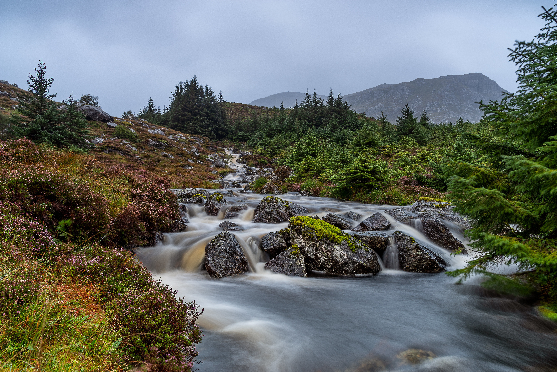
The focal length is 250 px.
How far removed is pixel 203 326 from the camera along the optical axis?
4.05 m

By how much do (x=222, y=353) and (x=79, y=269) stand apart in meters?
2.28

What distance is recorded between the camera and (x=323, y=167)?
21500mm

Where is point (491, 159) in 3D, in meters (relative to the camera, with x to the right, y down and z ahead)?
(3.89, -0.48, 4.49)

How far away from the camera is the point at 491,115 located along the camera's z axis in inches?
156

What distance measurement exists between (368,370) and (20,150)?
8.95 meters

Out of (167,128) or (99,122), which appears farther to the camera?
(167,128)

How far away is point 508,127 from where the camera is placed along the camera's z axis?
3861 millimetres

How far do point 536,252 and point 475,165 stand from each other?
8587mm

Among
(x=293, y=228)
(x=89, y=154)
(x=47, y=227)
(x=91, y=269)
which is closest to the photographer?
(x=91, y=269)

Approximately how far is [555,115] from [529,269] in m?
3.39

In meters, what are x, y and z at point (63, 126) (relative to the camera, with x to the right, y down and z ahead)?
(-14.54, -4.05, 16.64)

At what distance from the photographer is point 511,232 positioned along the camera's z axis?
4016 millimetres

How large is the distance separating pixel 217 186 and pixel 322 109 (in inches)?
1417

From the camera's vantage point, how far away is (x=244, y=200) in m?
14.9

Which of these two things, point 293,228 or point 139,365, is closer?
point 139,365

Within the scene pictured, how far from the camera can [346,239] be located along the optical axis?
7180 millimetres

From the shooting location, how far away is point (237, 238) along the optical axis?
8234 mm

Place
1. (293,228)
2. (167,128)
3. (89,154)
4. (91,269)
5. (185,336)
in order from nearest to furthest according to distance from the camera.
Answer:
(185,336), (91,269), (293,228), (89,154), (167,128)

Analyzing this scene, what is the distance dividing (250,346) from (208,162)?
31.2 m

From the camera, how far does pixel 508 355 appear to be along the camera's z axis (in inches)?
137

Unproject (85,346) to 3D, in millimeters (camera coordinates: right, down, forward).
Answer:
(-1683, 1391, 2137)
